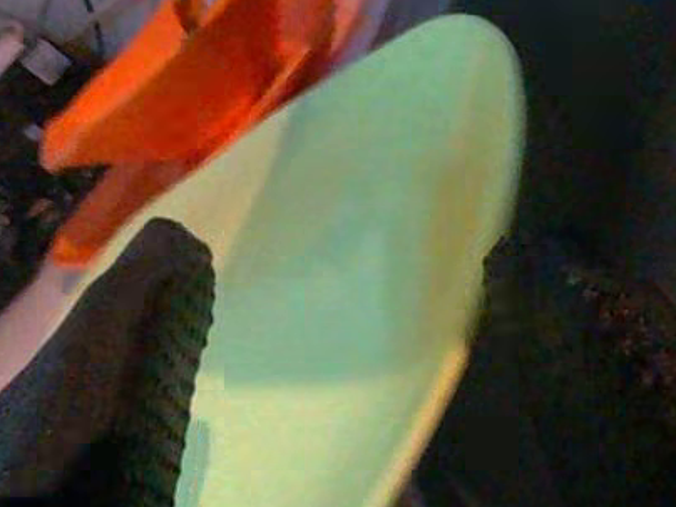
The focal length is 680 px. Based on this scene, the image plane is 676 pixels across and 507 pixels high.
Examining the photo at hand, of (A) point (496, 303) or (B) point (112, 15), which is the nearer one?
(A) point (496, 303)

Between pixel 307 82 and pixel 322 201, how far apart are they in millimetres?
130

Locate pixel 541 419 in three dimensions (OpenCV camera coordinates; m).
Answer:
(0.024, 0.020, 0.083)

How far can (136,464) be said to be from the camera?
6.5 centimetres

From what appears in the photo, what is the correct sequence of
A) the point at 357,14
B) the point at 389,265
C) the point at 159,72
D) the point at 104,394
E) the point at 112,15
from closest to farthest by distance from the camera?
the point at 104,394
the point at 389,265
the point at 159,72
the point at 357,14
the point at 112,15

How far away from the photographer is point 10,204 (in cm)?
57.8

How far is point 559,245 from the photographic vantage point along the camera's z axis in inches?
3.47

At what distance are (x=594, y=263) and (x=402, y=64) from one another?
0.12m

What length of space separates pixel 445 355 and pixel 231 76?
257 mm

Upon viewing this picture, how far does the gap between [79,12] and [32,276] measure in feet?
0.93

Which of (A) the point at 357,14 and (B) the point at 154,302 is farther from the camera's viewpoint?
(A) the point at 357,14

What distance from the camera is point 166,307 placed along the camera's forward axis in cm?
7.6

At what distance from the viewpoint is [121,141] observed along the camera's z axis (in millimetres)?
329

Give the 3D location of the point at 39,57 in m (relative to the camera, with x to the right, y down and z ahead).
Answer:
(-0.288, -0.188, 0.620)

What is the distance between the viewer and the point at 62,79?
630mm

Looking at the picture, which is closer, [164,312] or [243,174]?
[164,312]

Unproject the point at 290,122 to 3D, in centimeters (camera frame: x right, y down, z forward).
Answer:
(-1.8, -4.8, 24.1)

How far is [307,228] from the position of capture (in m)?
0.20

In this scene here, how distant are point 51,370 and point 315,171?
0.15 metres

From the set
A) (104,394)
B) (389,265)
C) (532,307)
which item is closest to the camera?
(104,394)

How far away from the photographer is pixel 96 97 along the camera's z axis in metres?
0.42

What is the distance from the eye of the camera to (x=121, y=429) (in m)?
0.06
